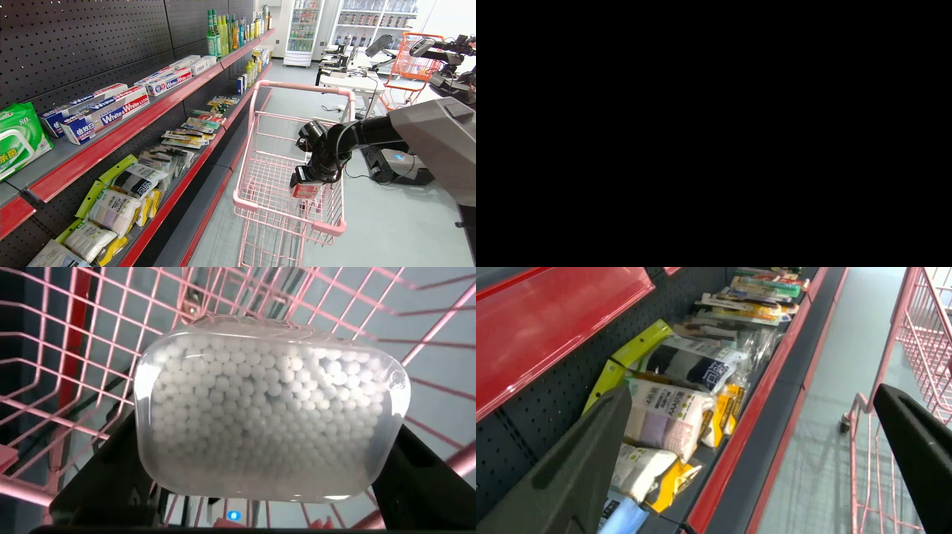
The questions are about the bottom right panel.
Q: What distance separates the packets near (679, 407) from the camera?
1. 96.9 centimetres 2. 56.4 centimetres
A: 2
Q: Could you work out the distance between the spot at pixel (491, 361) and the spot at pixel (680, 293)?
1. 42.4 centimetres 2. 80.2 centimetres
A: 2
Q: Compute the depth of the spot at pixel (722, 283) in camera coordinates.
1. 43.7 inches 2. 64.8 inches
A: 1
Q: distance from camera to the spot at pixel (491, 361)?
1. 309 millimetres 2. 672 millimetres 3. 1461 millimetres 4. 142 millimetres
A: 4
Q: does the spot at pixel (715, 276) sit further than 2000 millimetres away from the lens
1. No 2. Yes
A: 1
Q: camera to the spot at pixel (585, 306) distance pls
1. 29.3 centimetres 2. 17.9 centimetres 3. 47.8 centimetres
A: 2
